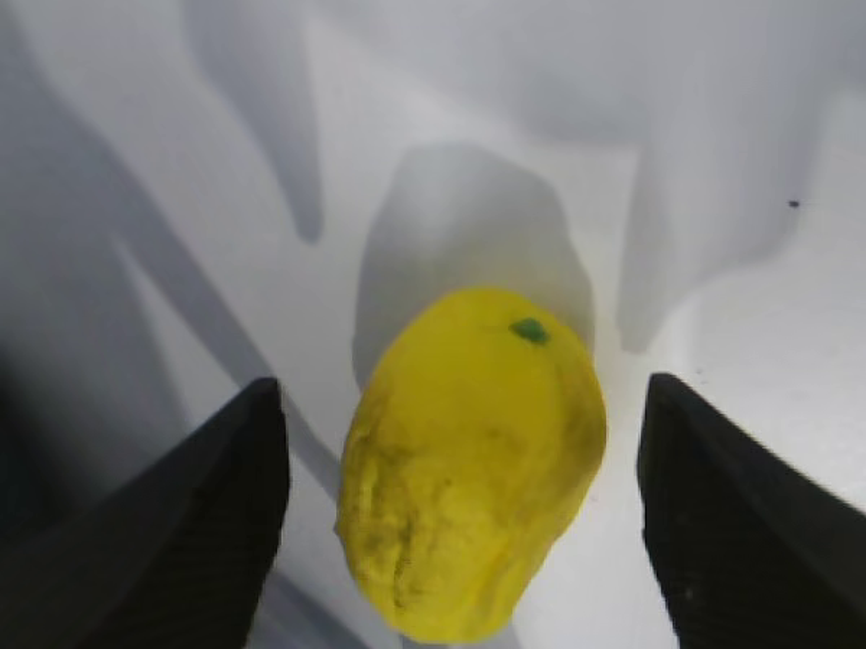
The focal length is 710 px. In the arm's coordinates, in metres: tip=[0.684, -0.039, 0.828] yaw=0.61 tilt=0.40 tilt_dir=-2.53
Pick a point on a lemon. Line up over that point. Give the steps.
Lemon: at (471, 463)
Going straight down, the gripper lands at: (458, 424)
Error right in the picture ≈ 0.004 m
Error up in the picture ≈ -0.004 m
Picture right, in the arm's axes = (cos(yaw), sin(yaw)) = (cos(0.61), sin(0.61)) = (0.820, 0.573)
Picture up, in the arm's axes = (-sin(yaw), cos(yaw)) = (-0.573, 0.820)
Move = error right × picture right + error up × picture up = 0.004 × (0.820, 0.573) + (-0.004) × (-0.573, 0.820) = (0.006, -0.001) m
New position = tip + move = (0.684, -0.039) + (0.006, -0.001) = (0.690, -0.040) m
Length of the move = √(0.006² + (-0.001)²) = 0.006 m
Already lined up (within 0.02 m)? 0.006 < 0.02, so yes
